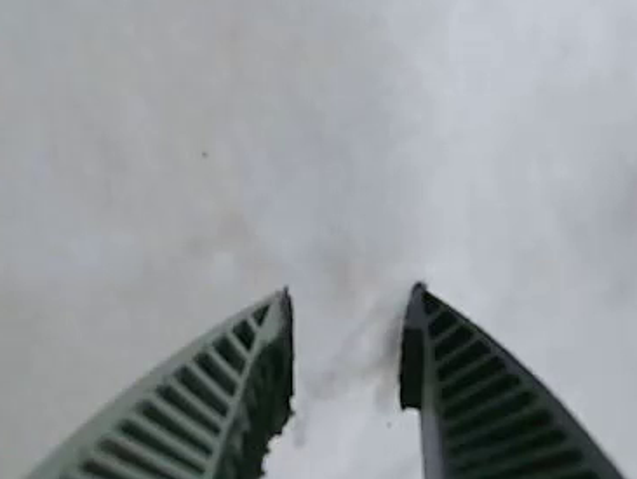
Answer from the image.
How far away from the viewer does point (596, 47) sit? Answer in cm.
Somewhere near 11.8 centimetres.
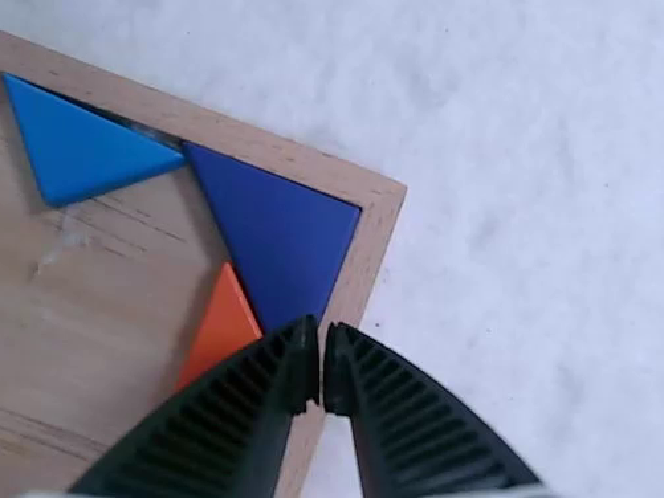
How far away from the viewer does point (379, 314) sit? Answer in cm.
Somewhere near 15.5 centimetres.
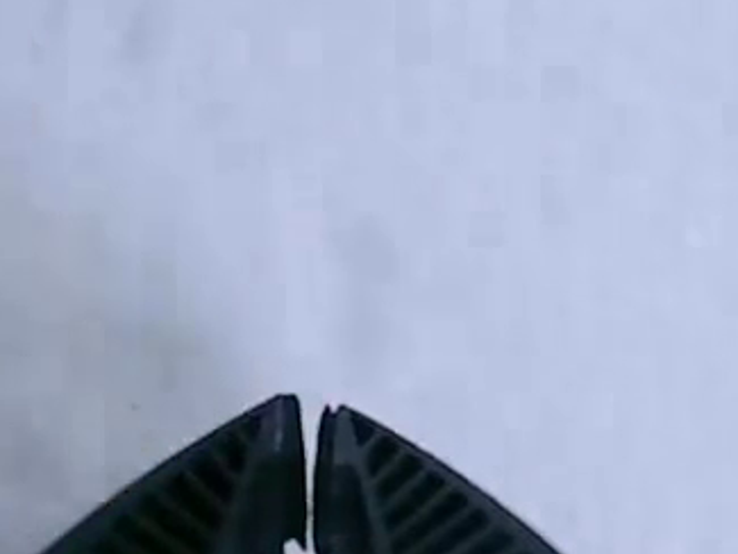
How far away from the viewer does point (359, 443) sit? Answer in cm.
Somewhere near 12.3 centimetres.
